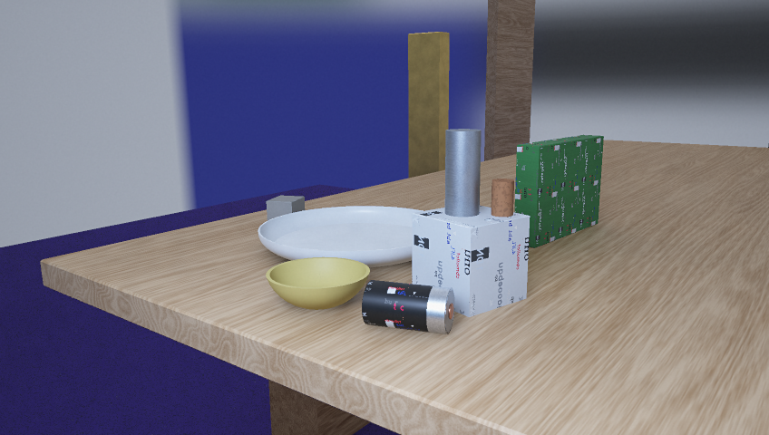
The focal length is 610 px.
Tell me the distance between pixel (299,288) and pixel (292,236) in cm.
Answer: 24
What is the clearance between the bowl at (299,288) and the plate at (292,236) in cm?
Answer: 2
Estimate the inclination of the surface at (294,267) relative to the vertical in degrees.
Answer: 24
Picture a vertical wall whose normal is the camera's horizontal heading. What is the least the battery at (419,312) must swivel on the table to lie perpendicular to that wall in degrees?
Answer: 71
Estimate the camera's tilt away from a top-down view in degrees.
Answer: 77
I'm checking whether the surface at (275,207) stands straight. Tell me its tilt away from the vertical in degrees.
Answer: 0
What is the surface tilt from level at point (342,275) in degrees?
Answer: 53
